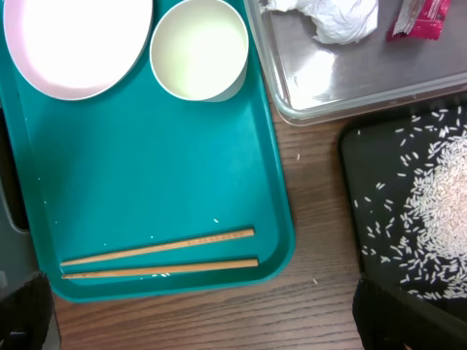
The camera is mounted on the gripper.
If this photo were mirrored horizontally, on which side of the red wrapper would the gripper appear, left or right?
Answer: Right.
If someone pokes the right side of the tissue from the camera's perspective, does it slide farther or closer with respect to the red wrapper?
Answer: Farther.
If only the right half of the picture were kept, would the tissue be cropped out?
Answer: No.
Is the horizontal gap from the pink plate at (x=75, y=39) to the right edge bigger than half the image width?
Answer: Yes.
